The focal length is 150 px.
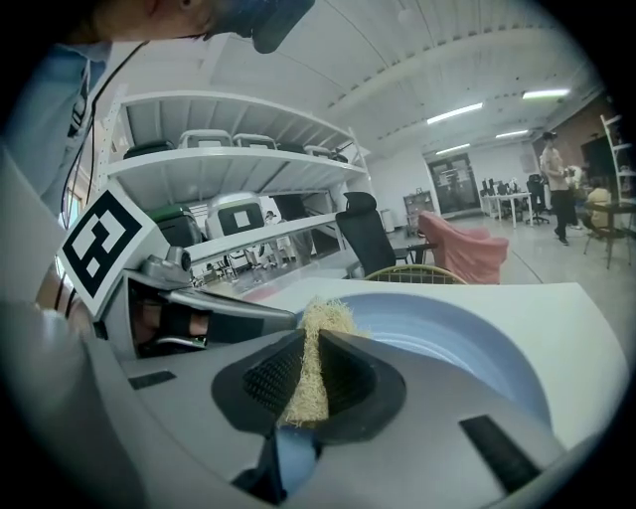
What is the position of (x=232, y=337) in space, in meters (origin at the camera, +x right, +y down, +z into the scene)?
(-0.057, 0.055, 0.088)

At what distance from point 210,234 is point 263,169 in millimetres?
548

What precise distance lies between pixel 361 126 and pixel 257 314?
393.4cm

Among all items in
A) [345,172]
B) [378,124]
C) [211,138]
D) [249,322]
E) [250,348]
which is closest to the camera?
[250,348]

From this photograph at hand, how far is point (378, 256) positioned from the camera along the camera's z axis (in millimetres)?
1009

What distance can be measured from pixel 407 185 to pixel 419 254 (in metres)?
4.39

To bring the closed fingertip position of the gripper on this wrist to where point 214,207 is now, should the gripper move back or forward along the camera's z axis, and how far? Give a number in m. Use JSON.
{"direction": "forward", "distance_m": 0.563}

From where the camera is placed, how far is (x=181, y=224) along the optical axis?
0.53 meters

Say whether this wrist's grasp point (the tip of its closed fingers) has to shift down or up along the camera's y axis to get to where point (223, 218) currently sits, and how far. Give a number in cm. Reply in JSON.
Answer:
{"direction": "up", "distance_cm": 25.4}

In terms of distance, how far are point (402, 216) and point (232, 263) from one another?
21.246 feet

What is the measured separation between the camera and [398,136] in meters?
3.07

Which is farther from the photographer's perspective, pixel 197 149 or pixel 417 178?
pixel 417 178

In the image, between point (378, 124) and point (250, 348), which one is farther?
point (378, 124)

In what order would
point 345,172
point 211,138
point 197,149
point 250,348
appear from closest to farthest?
point 250,348, point 197,149, point 211,138, point 345,172

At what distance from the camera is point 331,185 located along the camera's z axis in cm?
172.1

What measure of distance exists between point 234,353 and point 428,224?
1362mm

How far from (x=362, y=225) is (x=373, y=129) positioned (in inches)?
132.36

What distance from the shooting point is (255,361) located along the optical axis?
0.06 m

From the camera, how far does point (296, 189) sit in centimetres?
153.9

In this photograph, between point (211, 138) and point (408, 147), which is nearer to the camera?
point (211, 138)

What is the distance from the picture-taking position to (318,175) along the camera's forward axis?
1.27m

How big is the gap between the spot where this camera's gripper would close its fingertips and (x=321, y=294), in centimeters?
34.8

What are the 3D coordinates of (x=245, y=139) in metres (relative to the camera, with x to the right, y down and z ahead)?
(-0.424, -0.721, 0.729)

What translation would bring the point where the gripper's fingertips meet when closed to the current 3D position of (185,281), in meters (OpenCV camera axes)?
(-0.111, -0.031, 0.003)

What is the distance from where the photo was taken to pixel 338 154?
1356 mm

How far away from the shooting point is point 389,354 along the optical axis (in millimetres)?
67

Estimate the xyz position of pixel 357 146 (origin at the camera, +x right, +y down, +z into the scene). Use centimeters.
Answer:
(47.0, -124.4, 142.5)
